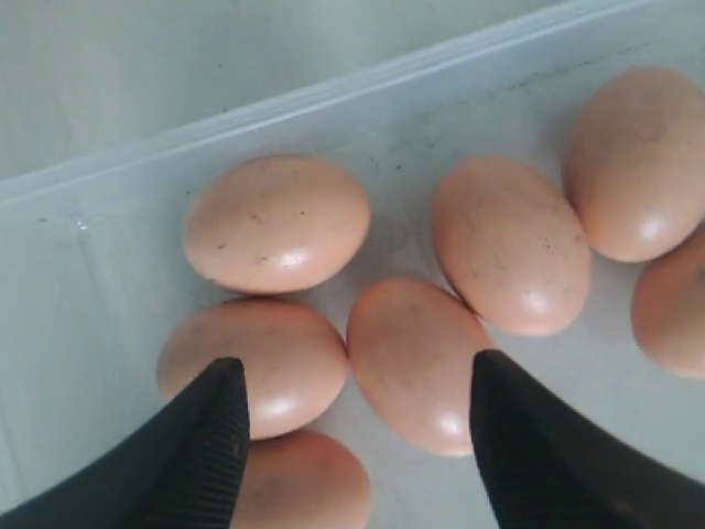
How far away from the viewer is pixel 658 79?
0.156 m

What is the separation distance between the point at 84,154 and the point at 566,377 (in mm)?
193

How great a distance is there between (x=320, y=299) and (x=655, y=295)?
4.24 inches

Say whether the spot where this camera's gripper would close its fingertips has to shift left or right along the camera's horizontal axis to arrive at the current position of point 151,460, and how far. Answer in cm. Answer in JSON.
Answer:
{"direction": "left", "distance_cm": 3.0}

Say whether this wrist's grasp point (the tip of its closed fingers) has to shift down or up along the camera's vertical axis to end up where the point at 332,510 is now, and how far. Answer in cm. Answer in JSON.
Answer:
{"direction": "down", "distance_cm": 4.2}

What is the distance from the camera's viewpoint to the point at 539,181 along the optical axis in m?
0.156

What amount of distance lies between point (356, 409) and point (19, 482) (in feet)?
0.416

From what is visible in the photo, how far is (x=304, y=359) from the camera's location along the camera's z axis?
152 millimetres

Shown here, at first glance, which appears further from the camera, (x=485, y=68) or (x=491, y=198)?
(x=485, y=68)

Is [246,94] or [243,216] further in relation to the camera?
[246,94]

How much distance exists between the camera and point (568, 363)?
0.199m

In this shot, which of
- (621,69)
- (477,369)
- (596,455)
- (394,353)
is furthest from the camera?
(621,69)

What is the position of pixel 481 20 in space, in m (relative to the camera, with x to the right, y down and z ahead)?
(0.047, -0.081, 0.197)

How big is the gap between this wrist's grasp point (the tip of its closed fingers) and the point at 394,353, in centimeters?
3.1

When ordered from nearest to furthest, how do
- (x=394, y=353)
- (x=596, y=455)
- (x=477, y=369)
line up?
(x=596, y=455), (x=477, y=369), (x=394, y=353)

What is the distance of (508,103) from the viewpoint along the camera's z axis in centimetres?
19.7

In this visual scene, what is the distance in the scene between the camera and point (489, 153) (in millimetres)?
198

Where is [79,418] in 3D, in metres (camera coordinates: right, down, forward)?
(-0.098, 0.063, 0.200)

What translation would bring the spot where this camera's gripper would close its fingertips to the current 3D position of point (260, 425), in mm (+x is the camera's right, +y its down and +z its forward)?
(-26, 17, 30)

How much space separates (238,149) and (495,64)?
0.098 meters

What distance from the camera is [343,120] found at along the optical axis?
198 millimetres

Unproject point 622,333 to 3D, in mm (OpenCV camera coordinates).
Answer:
(99, 32, 198)

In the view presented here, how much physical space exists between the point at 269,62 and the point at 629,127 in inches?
4.78

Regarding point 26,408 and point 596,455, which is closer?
point 596,455

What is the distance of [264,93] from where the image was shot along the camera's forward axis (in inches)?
7.82

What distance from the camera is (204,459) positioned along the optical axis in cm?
9.0

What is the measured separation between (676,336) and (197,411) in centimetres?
13.4
